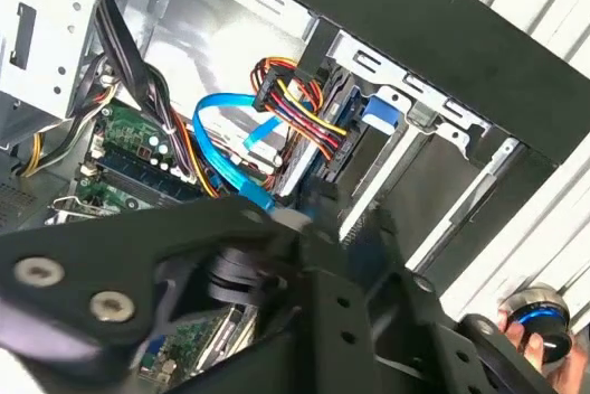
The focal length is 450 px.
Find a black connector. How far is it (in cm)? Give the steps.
Pixel: (278, 72)
Endpoints: (260, 111), (284, 66)
Size in pixels = √((284 - 260)² + (111 - 66)²) = 51 px
Real size ≈ 2.5 cm
Distance = focal length · real size / size in pixels = 450 · 2.5 / 51 = 22.1 cm
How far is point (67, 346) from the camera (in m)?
0.06
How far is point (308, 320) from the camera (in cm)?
8.4
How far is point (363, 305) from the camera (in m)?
0.09
